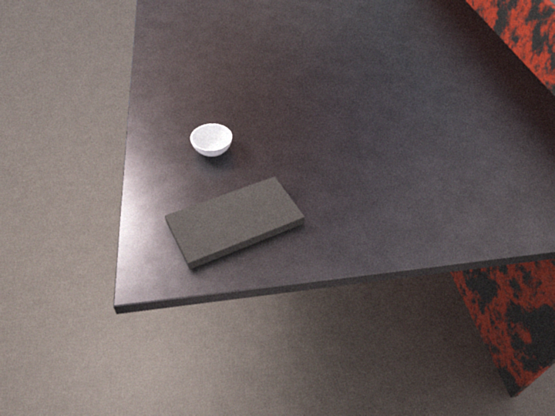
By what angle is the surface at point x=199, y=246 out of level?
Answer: 0°
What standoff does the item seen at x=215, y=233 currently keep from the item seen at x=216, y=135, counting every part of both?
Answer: 12 cm
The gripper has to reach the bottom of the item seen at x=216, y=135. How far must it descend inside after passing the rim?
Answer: 3 cm
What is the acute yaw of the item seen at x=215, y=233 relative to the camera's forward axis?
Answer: 60°
